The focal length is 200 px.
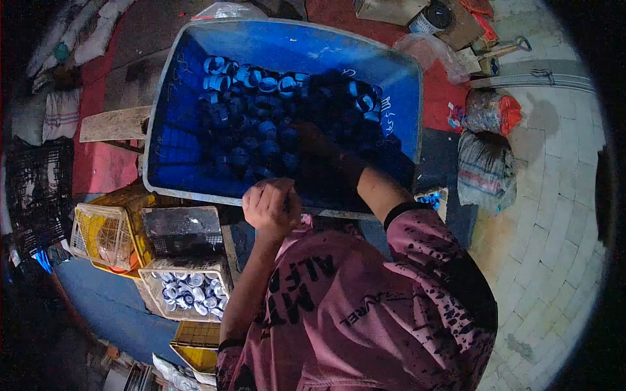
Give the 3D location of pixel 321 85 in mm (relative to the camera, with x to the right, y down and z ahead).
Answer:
(50, -356, 572)

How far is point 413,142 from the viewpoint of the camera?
0.416 metres

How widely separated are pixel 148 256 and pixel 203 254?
376mm

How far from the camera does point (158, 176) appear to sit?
419 millimetres

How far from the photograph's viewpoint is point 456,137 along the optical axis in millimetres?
1379

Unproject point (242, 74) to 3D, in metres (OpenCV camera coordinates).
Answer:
(-0.198, -0.377, 0.514)

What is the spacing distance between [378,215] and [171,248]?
98.4cm

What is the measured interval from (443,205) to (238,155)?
1.602m

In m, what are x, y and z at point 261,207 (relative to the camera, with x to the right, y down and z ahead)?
(-0.077, 0.019, 0.340)

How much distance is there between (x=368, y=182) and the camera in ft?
1.248

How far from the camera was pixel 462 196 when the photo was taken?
1.394m

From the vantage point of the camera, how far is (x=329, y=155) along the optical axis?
22.32 inches

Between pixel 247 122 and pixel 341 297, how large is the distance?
0.507 meters

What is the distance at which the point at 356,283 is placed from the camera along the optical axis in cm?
24.9

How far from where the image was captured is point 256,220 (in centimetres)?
34.5

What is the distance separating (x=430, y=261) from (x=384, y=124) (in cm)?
47.0

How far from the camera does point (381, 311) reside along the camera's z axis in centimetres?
17.9
